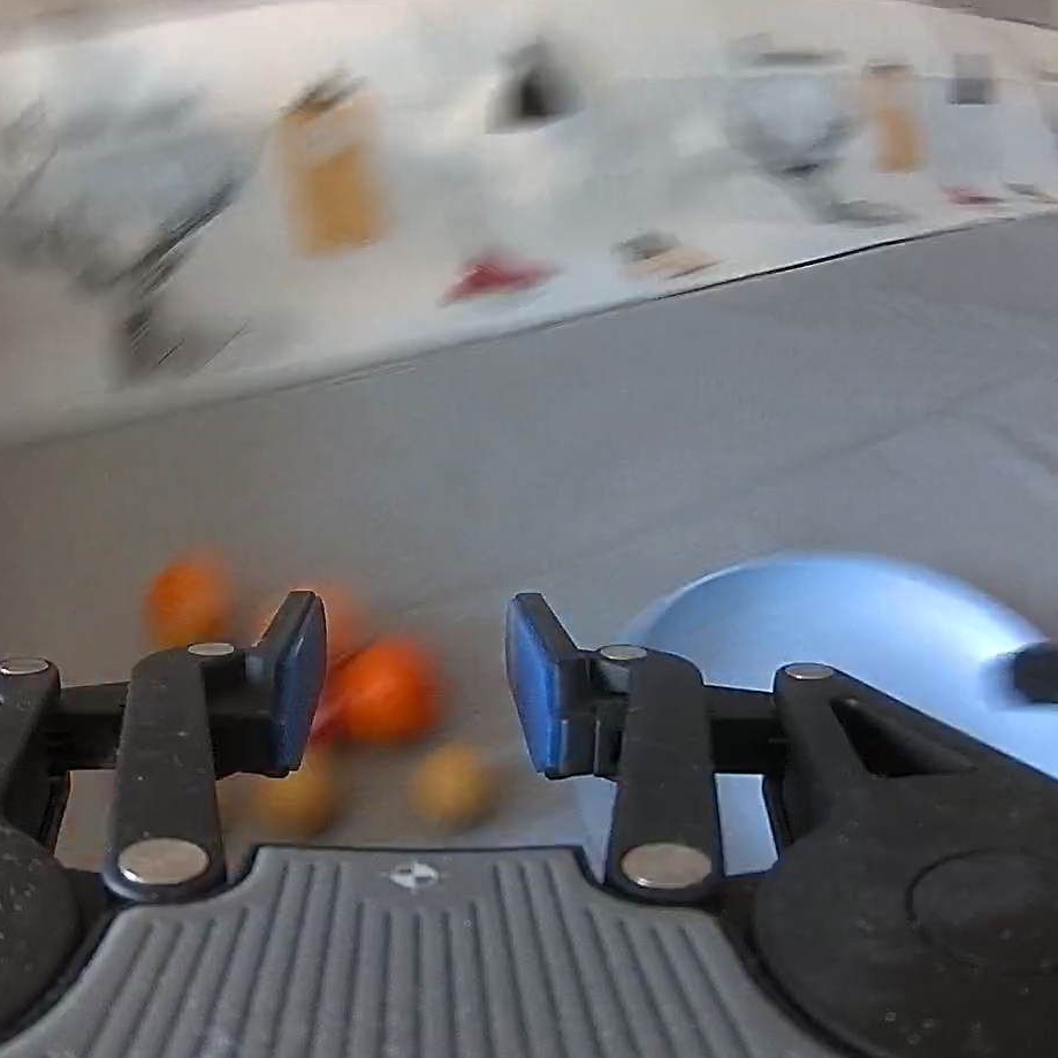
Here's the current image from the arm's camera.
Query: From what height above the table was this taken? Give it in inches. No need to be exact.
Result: 11 inches.
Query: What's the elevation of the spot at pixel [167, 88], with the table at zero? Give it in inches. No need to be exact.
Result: 6 inches.
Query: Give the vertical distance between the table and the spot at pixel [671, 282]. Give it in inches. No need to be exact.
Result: 0 inches.
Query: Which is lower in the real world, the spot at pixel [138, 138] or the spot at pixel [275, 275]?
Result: The spot at pixel [275, 275].
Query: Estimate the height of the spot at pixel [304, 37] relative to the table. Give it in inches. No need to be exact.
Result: 7 inches.
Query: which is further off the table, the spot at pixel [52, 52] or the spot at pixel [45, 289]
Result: The spot at pixel [52, 52].
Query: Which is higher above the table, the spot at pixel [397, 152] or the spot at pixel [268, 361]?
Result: The spot at pixel [397, 152].
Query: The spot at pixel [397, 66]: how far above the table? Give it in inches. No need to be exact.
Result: 6 inches.
